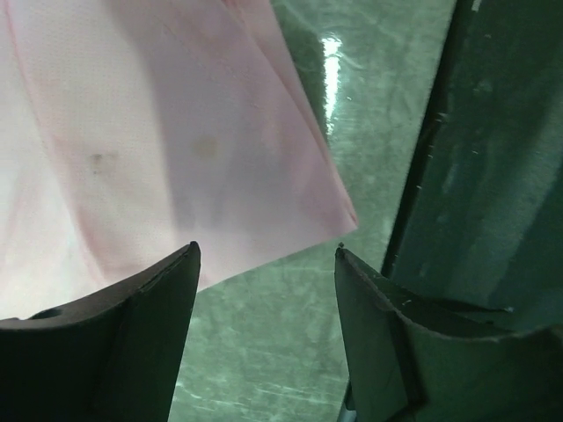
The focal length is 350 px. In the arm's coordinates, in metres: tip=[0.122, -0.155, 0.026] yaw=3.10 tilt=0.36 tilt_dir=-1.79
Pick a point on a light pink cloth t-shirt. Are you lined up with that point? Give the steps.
Light pink cloth t-shirt: at (158, 132)
Going straight down, the gripper lands at: (265, 227)
Offset right in the image ≈ -0.042 m
Offset up in the image ≈ 0.048 m
Image right, in the arm's axes = (cos(yaw), sin(yaw)) = (cos(3.10), sin(3.10)) = (-0.999, 0.042)
Image up, in the arm's axes = (-sin(yaw), cos(yaw)) = (-0.042, -0.999)
Move = offset right * image right + offset up * image up = -0.042 * (-0.999, 0.042) + 0.048 * (-0.042, -0.999) = (0.040, -0.050) m
Target = tip + move = (0.122, -0.155) + (0.040, -0.050) = (0.162, -0.205) m
Length of the move = sqrt(0.040^2 + (-0.050)^2) = 0.064 m
Lined up (within 0.02 m)? 0.064 >= 0.02, so no
